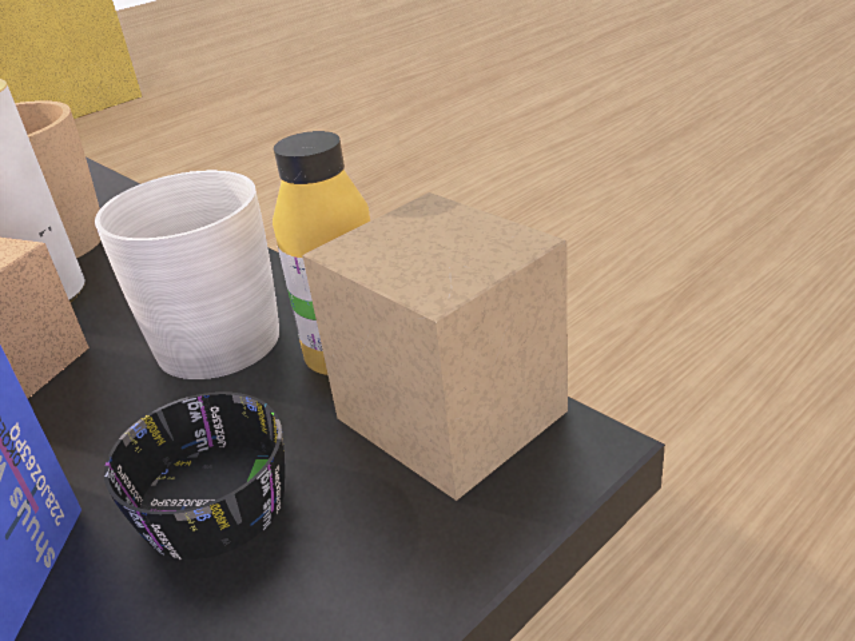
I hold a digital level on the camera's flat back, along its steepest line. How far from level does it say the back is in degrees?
56 deg
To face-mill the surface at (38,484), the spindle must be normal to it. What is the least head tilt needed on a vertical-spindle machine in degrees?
90 deg
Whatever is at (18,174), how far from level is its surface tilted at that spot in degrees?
90 deg
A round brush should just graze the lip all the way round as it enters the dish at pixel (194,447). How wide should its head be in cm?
6.7 centimeters
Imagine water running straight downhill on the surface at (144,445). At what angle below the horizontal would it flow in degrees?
82 deg
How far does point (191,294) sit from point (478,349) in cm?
15.5 centimeters
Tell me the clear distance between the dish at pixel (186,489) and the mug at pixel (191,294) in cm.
5.2 centimeters
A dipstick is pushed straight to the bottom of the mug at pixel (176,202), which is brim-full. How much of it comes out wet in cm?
7.6 centimeters
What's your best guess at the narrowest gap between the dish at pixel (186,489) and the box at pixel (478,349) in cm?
3.2 centimeters
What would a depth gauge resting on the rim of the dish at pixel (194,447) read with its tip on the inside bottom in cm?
2.7 centimeters
